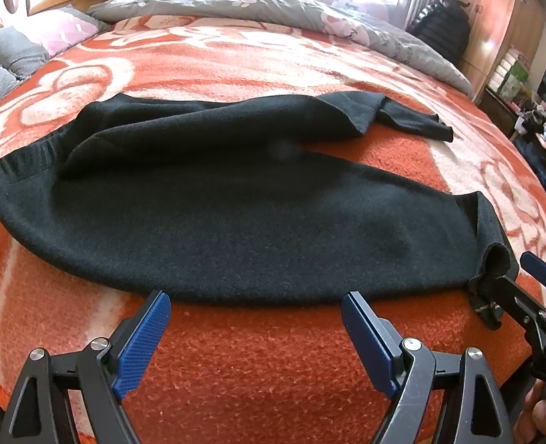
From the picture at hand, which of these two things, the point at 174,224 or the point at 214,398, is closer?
the point at 214,398

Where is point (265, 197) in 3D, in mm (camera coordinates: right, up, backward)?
(-6, 20, -196)

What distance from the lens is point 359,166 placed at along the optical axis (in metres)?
0.244

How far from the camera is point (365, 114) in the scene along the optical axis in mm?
295

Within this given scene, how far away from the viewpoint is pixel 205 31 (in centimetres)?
58.4

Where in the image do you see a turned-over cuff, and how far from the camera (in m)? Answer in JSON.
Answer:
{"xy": [416, 123], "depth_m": 0.354}

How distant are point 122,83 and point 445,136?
0.594 metres

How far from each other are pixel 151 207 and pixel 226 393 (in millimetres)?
140

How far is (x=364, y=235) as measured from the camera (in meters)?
0.188

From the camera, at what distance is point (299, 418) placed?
0.108 metres

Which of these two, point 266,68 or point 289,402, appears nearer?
point 289,402

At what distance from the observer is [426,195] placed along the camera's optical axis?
23.8cm

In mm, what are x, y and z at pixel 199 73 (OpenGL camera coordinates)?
(-127, 267, -369)

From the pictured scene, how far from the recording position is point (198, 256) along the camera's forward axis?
15.4cm

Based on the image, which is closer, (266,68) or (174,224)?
(174,224)

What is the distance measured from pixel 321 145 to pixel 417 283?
0.172 m

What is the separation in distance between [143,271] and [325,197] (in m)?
0.153

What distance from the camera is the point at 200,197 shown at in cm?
18.5
